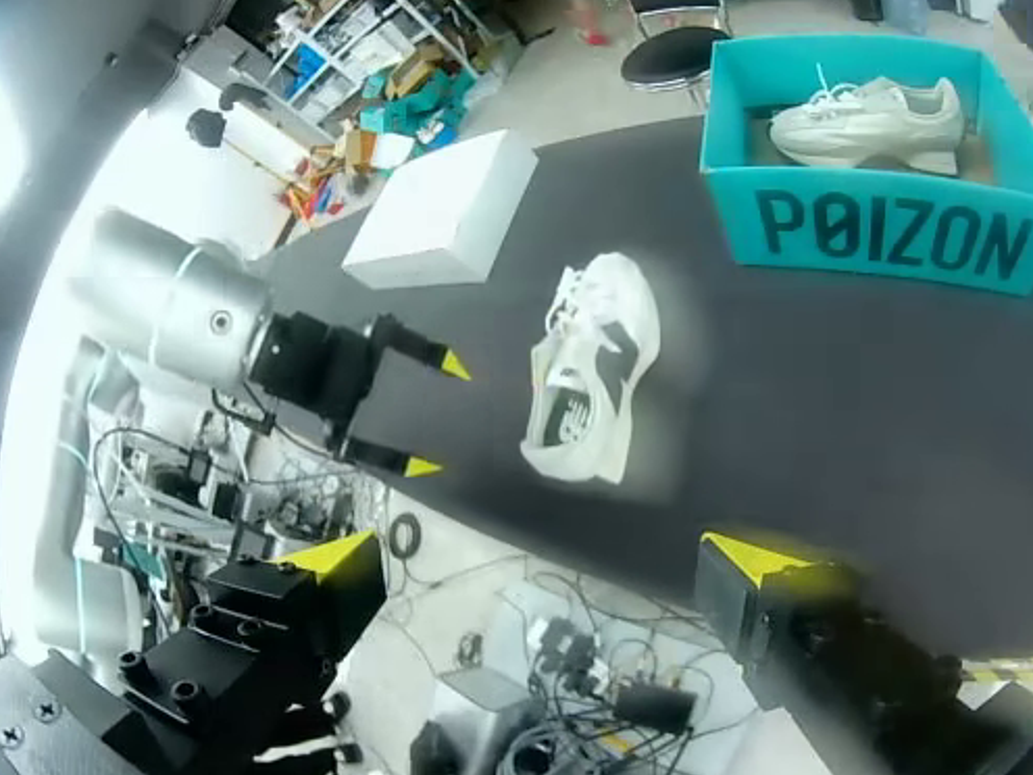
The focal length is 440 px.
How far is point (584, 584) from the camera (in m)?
1.125
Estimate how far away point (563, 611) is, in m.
1.122
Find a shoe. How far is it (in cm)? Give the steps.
Position in the image: (594, 355)
Endpoints: (532, 351), (638, 381)
Size in pixels = sqrt((638 - 532)**2 + (381 - 351)**2) = 110 px
Real size ~ 12.4 cm
Distance from the camera = focal length * real size / size in pixels = 440 * 12.4 / 110 = 49.6 cm
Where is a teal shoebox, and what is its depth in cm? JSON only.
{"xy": [848, 226], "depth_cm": 34.3}
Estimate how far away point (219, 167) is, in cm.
334.8
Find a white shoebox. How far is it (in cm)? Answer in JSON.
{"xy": [438, 221], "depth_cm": 69.8}
